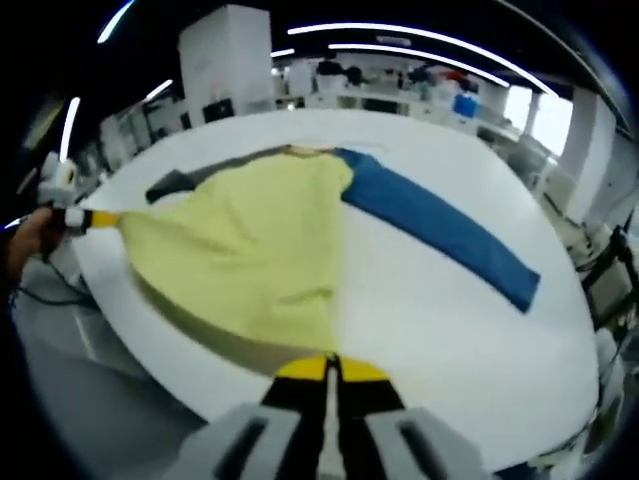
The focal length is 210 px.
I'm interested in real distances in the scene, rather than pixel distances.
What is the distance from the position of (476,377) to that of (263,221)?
262 mm

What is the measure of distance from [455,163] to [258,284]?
0.53 m

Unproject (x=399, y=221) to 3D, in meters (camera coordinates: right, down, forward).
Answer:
(0.091, -0.047, 0.253)

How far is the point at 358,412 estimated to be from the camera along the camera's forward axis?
6.2 cm

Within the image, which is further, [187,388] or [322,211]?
[322,211]

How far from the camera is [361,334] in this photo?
0.530 feet

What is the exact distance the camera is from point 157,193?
352 millimetres

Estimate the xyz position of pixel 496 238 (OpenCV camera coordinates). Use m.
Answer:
(0.246, -0.029, 0.233)

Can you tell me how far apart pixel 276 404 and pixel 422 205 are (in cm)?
29.9

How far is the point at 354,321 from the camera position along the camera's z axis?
0.17 meters

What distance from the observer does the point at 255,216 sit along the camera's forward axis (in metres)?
0.23

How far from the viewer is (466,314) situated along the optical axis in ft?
0.54

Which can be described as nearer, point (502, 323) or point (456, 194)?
point (502, 323)

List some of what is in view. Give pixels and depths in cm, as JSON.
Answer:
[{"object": "garment", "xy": [250, 249], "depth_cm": 19.4}, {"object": "white table", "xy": [439, 330], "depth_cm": 15.9}]

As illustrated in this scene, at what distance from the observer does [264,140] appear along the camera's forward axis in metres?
0.53

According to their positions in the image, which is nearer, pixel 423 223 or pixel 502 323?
pixel 502 323

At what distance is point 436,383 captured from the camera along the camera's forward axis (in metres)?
0.13

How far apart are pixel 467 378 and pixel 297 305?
0.512ft
